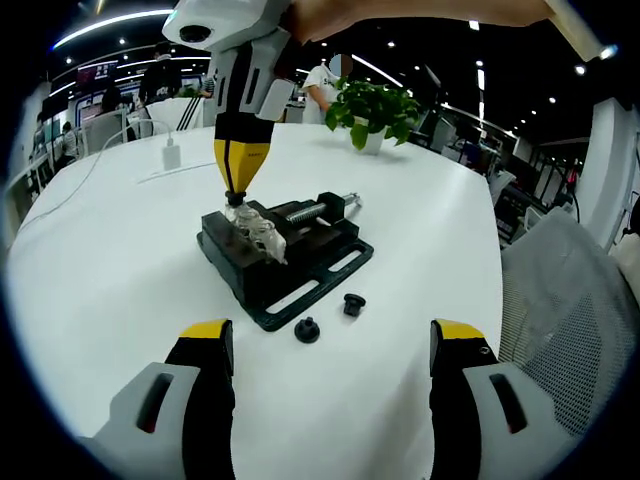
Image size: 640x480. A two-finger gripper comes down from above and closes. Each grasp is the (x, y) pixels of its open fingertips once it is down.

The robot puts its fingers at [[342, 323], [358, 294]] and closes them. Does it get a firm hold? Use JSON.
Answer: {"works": true}

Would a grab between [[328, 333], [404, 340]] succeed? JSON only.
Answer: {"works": false, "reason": "misses"}

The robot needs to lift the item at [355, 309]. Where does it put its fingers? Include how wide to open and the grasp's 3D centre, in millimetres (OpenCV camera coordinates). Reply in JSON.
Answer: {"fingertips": [[326, 296], [377, 316]], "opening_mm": 47, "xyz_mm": [20, 62, 170]}

